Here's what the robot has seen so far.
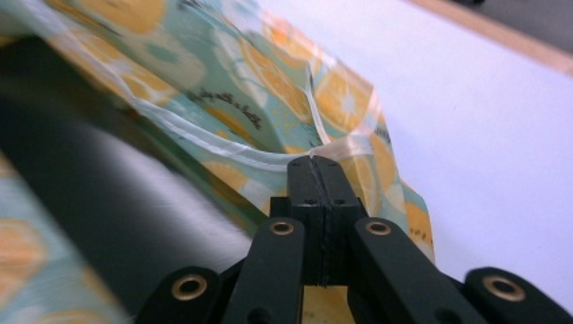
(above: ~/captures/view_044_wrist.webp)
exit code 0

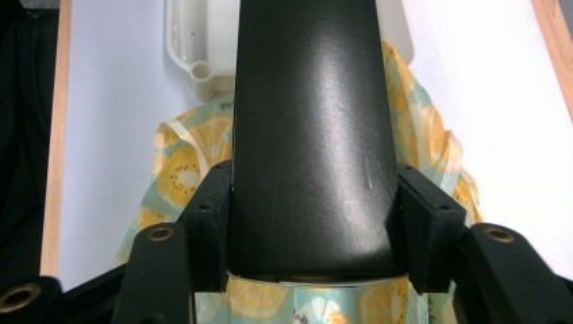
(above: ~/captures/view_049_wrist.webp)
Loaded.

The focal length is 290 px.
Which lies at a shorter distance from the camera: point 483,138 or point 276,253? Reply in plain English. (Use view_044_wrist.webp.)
Closer: point 276,253

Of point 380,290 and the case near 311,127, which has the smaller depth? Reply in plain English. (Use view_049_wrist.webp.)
Pretty sure it's the case near 311,127.

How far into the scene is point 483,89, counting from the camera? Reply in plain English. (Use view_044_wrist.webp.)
It's roughly 24.8 cm from the lens.

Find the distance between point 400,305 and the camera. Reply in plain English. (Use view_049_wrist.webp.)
Looks like 20.3 cm.

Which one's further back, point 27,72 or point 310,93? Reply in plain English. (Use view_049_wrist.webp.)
Point 27,72 is further away.

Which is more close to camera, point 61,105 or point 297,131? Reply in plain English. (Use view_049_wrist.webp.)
Point 297,131 sits closer.

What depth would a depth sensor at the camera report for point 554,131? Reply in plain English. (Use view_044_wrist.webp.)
Estimated at 23.0 cm.

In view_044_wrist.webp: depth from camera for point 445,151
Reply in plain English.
The camera is 21.1 cm from point 445,151.

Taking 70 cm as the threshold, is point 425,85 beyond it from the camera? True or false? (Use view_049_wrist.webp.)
False

